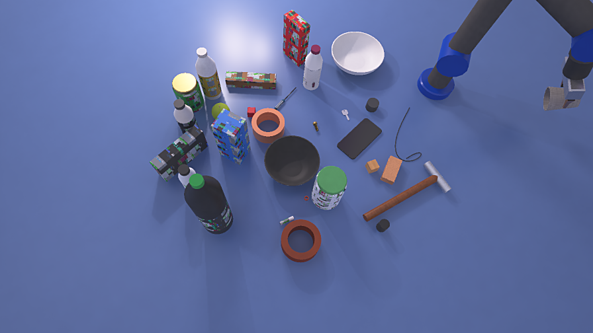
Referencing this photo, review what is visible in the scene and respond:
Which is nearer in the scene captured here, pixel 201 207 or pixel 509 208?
pixel 201 207

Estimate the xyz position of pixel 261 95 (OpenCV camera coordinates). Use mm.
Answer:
(-125, -251, 1221)

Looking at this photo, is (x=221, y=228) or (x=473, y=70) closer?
(x=221, y=228)

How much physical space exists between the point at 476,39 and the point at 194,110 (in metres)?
0.90

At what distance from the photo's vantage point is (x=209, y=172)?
108.8cm

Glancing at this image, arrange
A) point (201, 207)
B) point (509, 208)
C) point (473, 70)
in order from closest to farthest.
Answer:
point (201, 207)
point (509, 208)
point (473, 70)

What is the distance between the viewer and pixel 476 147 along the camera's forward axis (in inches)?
46.36

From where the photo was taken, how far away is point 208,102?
1196 mm

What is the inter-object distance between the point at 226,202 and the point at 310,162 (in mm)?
330

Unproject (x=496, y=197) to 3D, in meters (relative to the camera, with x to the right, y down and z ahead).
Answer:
(0.639, 0.098, 1.105)

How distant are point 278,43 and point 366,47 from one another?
0.34 m

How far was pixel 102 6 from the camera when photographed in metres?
1.36

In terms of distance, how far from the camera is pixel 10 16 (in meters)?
1.31

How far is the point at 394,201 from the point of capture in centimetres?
105.3

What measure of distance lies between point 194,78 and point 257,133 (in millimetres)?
263

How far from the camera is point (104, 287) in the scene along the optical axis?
93.4 cm

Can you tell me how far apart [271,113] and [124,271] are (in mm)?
637

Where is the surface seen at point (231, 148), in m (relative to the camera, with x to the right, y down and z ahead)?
(-0.191, -0.053, 1.016)

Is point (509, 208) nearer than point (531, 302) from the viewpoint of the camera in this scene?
No

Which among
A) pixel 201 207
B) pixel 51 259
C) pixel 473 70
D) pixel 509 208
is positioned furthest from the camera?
pixel 473 70

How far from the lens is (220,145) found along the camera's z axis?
1.04 m

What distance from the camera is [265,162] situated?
1055 millimetres

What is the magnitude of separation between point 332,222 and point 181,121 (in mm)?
548
